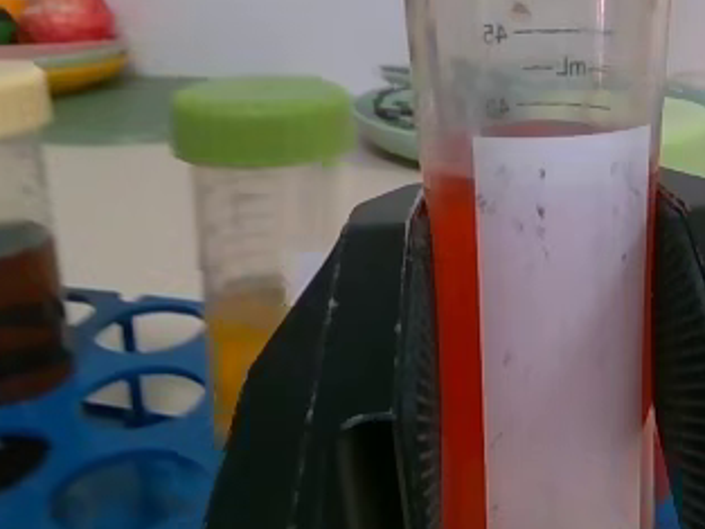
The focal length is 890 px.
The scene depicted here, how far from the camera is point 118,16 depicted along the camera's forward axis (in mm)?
852

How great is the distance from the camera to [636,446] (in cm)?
9.7

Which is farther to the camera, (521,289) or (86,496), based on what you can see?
(86,496)

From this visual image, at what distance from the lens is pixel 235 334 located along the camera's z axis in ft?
0.621

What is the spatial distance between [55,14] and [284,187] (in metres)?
0.695

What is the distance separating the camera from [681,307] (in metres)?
0.081

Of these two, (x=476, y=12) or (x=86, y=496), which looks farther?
(x=86, y=496)

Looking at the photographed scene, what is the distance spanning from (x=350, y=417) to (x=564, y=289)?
0.031 metres

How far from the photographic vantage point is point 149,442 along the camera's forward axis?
206 millimetres

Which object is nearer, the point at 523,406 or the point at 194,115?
the point at 523,406

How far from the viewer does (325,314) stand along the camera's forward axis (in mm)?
78

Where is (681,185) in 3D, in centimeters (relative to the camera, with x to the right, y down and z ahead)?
(3.6, -0.8, 9.3)

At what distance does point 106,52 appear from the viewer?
2.559 feet

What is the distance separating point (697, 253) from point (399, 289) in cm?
2.8

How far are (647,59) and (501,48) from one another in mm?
15

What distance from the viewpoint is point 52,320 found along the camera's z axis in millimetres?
224

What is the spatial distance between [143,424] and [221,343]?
5.3cm

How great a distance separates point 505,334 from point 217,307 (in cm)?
10.8

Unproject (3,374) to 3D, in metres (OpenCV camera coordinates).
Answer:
(-0.080, 0.025, 0.218)

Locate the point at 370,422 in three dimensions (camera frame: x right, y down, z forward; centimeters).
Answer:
(0.2, 1.1, 6.6)

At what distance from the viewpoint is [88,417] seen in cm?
23.3
